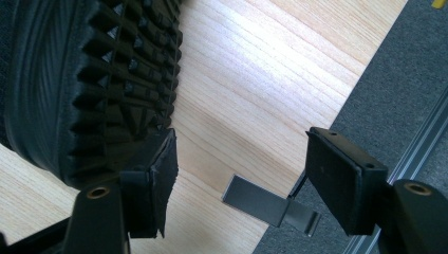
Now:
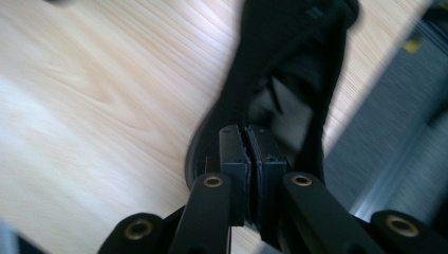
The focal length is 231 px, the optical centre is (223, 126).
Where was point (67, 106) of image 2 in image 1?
hidden
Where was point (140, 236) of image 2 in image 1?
on the gripper
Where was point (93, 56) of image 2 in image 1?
hidden
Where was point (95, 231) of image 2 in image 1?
hidden
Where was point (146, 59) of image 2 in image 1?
hidden
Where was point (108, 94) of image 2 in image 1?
hidden
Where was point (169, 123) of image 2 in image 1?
hidden
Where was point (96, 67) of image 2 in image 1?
hidden
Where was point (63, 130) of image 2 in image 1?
hidden
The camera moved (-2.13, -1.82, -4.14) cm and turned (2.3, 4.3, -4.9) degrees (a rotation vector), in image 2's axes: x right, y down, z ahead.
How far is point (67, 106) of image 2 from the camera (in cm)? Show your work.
Match in image 1: hidden, so can't triangulate
Depth by eye ≈ 18.7 cm
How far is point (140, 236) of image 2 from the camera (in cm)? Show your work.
Match in image 1: it moves with the camera, so can't triangulate
Depth by eye ≈ 5.5 cm
